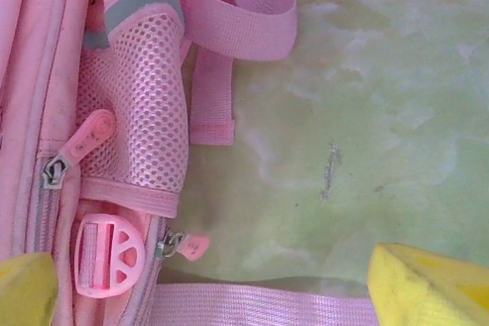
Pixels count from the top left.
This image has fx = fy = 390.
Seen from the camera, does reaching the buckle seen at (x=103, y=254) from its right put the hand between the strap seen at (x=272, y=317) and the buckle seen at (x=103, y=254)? yes
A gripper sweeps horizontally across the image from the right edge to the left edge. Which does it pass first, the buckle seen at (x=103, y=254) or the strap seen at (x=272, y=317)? the strap
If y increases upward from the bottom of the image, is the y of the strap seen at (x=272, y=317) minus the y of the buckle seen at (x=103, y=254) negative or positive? negative
